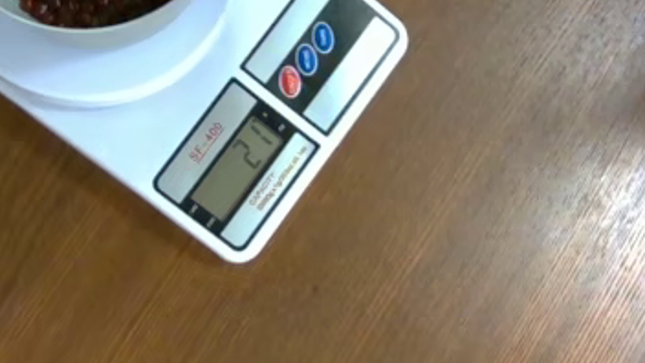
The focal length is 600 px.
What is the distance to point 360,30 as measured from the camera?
0.319 meters

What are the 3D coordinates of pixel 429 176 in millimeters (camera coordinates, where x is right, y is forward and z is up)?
(55, 331, 2)

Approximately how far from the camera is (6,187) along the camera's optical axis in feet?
0.934

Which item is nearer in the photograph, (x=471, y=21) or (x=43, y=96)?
(x=43, y=96)

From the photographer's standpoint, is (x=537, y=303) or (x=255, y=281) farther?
(x=537, y=303)

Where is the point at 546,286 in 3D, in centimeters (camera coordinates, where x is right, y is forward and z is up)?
(11.6, 33.3, -5.6)

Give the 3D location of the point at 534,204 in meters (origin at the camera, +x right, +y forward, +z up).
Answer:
(0.110, 0.340, -0.013)

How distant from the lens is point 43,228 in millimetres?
285

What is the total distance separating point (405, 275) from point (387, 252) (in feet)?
0.051

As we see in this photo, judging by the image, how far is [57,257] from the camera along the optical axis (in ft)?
0.930

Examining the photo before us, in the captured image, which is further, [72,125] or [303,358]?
[303,358]

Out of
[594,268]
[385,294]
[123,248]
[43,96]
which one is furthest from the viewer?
[594,268]

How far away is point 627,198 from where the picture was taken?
35.1 cm

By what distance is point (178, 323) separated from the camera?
29.0cm

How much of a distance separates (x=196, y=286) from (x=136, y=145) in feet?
0.253

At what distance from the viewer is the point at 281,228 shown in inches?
12.19

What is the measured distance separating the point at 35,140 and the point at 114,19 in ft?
0.257

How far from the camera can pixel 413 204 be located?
0.326 meters

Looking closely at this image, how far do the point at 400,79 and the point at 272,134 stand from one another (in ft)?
0.269

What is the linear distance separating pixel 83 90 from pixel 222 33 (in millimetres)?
74

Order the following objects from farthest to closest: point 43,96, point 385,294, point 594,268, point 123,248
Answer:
point 594,268
point 385,294
point 123,248
point 43,96

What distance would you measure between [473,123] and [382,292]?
104 millimetres

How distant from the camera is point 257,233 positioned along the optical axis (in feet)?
0.956
